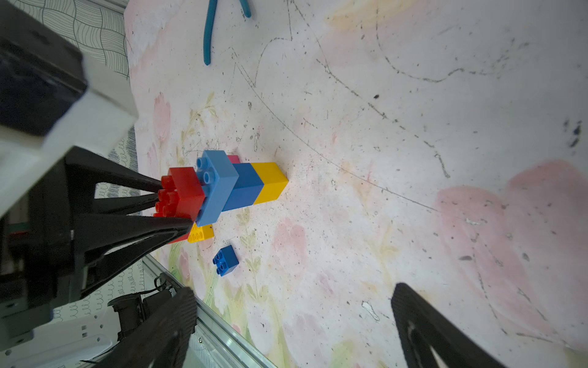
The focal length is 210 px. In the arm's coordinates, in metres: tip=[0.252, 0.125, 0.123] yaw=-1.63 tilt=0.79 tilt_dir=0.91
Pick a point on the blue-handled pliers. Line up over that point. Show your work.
Blue-handled pliers: at (211, 13)
Spot straight below the gripper: (374, 237)
Gap right in the image ≈ -0.242 m
Gap up in the image ≈ 0.273 m
Image right, in the arm's axes = (cos(yaw), sin(yaw)) = (cos(-1.63), sin(-1.63)) = (-0.059, -0.998)
Image up, in the arm's axes = (-sin(yaw), cos(yaw)) = (0.998, -0.059)
Move = gap right × image right + gap up × image up = -0.242 × (-0.059, -0.998) + 0.273 × (0.998, -0.059) = (0.287, 0.225) m
Goal = tip + move = (0.252, 0.125) + (0.287, 0.225) = (0.539, 0.350) m
Distance to move = √(0.287² + 0.225²) = 0.365 m
Lined up before the move (within 0.02 m)? 0.365 ≥ 0.02, so no
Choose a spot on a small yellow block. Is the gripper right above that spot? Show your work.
Small yellow block: at (274, 179)
Spot straight below the gripper: (374, 237)
Gap right in the image ≈ -0.104 m
Gap up in the image ≈ 0.045 m
Image right, in the arm's axes = (cos(yaw), sin(yaw)) = (cos(-1.63), sin(-1.63)) = (-0.059, -0.998)
Image up, in the arm's axes = (-sin(yaw), cos(yaw)) = (0.998, -0.059)
Move = gap right × image right + gap up × image up = -0.104 × (-0.059, -0.998) + 0.045 × (0.998, -0.059) = (0.051, 0.101) m
Goal = tip + move = (0.252, 0.125) + (0.051, 0.101) = (0.303, 0.226) m
Distance to move = √(0.051² + 0.101²) = 0.113 m
Lined up (within 0.02 m)? 0.113 ≥ 0.02, so no
